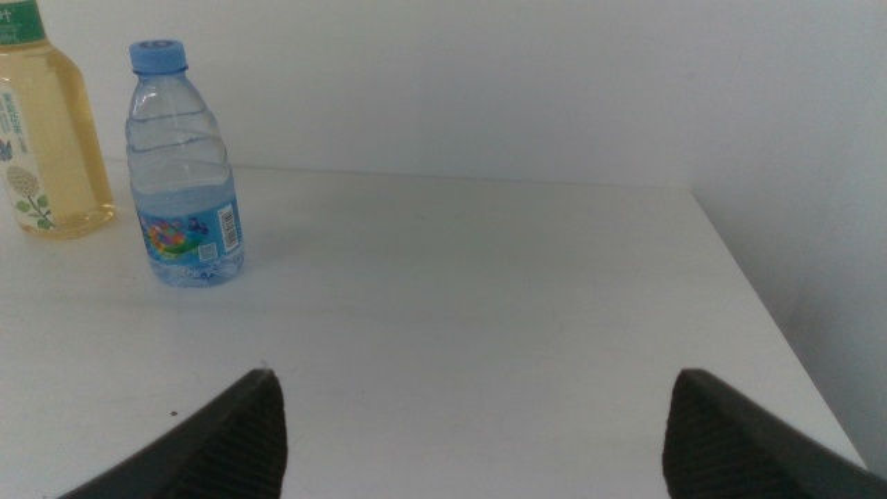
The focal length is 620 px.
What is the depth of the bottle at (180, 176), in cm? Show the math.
True span ≈ 16.2 cm
Endpoints: (149, 41), (206, 284)
Apparent span = sqrt((206 - 149)^2 + (284 - 41)^2) = 250 px
Depth = focal length * true span / apparent span = 620 * 16.2 / 250 = 40.2 cm
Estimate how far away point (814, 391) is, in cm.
36.7
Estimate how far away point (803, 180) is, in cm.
61.5
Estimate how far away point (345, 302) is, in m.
0.436
